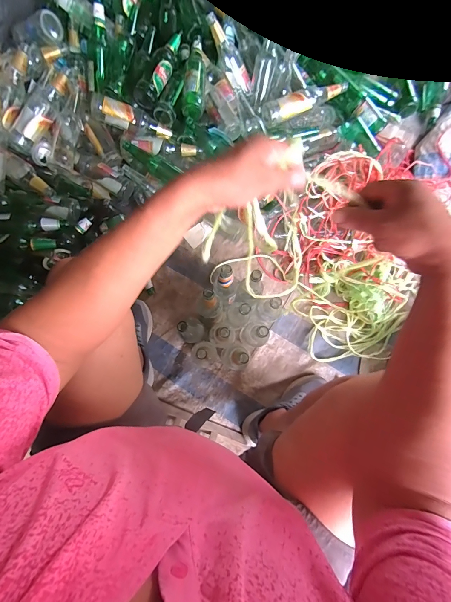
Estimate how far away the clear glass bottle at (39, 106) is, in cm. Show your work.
Edges: (65, 66), (18, 154)
Physical span ≈ 28.8 cm
Apparent span = √((65 − 18)² + (154 − 66)²) = 100 px
Focal length ≈ 280 px
Depth = focal length × physical span ÷ apparent span = 280 × 28.8 ÷ 100 = 80.6 cm
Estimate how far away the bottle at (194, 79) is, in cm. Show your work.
Edges: (198, 35), (192, 122)
Physical span ≈ 26.6 cm
Apparent span = √((198 − 192)² + (122 − 35)²) = 87 px
Depth = focal length × physical span ÷ apparent span = 280 × 26.6 ÷ 87 = 85.6 cm
